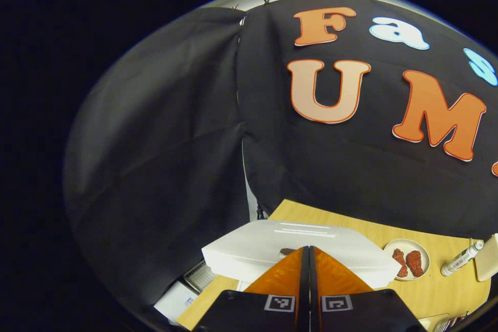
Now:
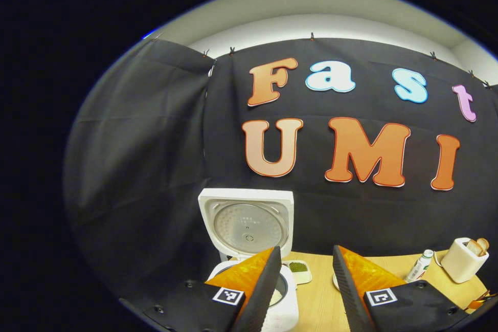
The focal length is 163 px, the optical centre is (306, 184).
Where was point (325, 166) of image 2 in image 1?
[394, 119]
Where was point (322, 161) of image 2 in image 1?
[391, 114]
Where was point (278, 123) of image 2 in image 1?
[337, 64]
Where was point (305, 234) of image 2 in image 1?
[357, 193]
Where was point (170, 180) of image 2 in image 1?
[194, 130]
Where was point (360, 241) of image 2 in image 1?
[413, 212]
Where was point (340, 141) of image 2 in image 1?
[415, 96]
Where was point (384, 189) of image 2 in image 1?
[451, 160]
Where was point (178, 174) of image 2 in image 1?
[204, 121]
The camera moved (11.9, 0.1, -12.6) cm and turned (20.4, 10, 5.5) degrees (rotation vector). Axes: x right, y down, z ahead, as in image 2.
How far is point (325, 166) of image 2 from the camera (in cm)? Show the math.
Match in image 1: (394, 119)
Lens distortion: too large to triangulate
Estimated depth: about 71.1 cm
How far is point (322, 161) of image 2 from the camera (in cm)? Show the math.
Match in image 1: (391, 114)
Lens distortion: too large to triangulate
Estimated depth: about 71.1 cm
